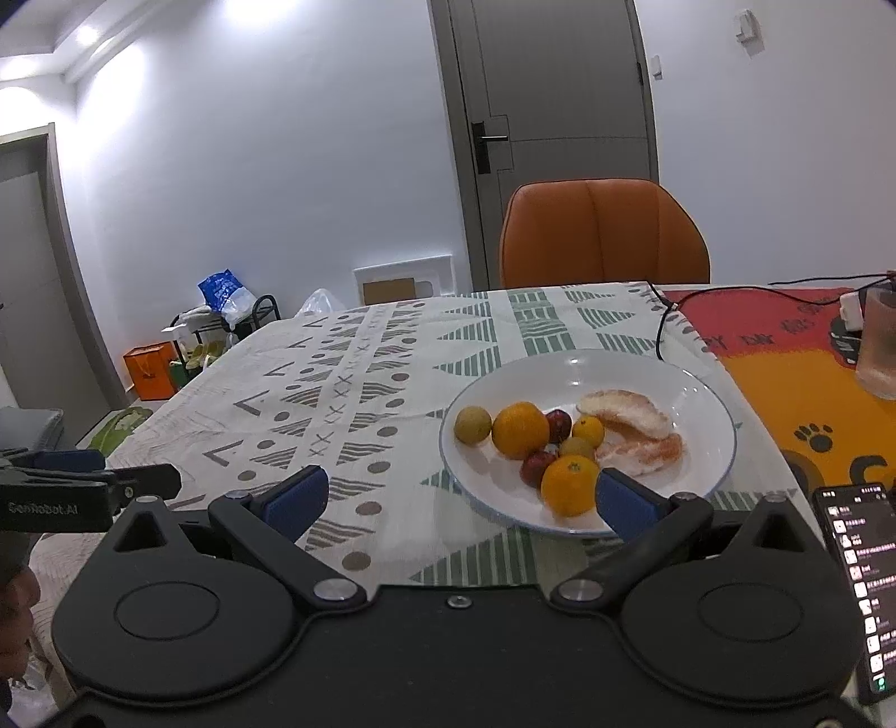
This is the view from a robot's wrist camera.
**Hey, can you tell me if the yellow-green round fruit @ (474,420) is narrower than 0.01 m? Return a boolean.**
False

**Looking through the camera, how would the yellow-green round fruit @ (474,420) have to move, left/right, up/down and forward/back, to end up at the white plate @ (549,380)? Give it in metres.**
0.065 right; 0.026 up; 0.063 forward

